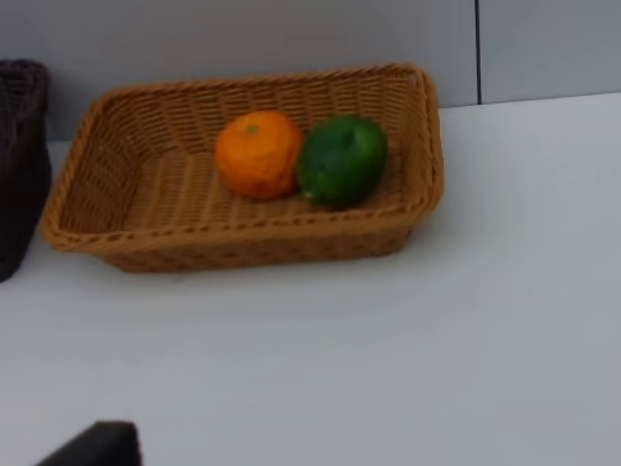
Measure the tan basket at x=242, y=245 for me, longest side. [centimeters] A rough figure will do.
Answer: 30 cm
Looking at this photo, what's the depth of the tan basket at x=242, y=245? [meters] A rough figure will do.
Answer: 0.58 m
